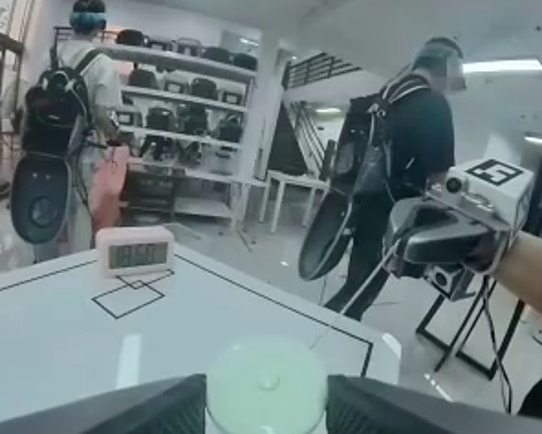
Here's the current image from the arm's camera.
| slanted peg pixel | not in view |
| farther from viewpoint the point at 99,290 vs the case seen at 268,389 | the point at 99,290 |
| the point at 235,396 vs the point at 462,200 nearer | the point at 235,396 |
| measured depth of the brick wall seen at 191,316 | no brick wall visible |
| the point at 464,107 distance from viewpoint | 341 cm |
